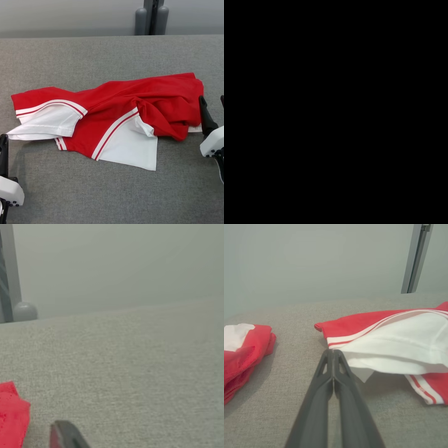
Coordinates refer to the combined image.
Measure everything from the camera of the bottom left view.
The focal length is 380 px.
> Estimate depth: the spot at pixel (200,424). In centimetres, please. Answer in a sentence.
The spot at pixel (200,424) has a depth from the camera of 21.1cm.
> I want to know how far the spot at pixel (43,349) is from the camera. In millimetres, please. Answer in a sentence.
The spot at pixel (43,349) has a depth from the camera of 279mm.
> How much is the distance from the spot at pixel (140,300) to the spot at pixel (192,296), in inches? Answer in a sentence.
The spot at pixel (140,300) and the spot at pixel (192,296) are 2.7in apart.
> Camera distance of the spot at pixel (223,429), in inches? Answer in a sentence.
The camera sees the spot at pixel (223,429) at a depth of 8.2in.
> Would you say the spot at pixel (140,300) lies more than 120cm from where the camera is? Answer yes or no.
No.
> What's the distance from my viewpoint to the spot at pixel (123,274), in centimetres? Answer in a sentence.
Relative to the camera, the spot at pixel (123,274) sits at a depth of 59.3cm.
